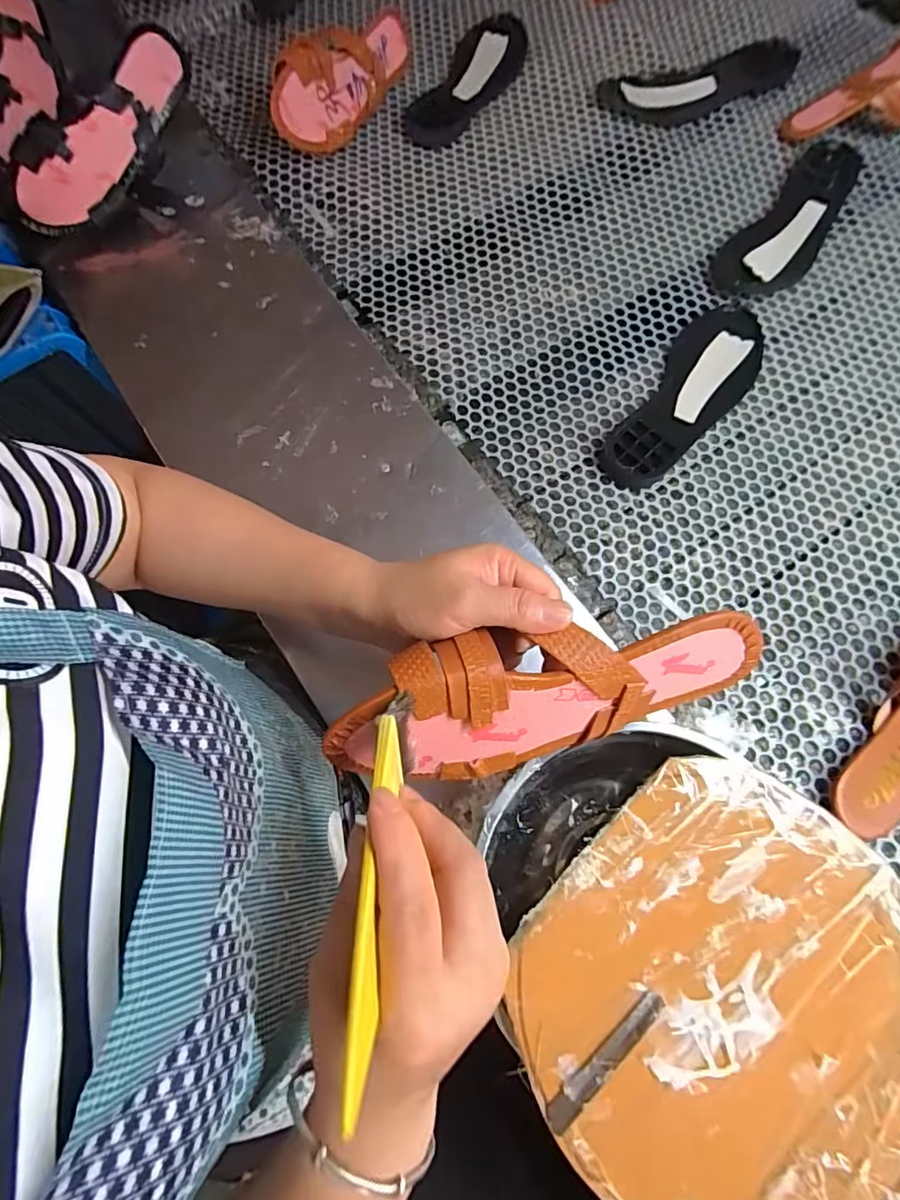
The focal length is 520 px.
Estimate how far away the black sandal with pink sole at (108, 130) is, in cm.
55.0
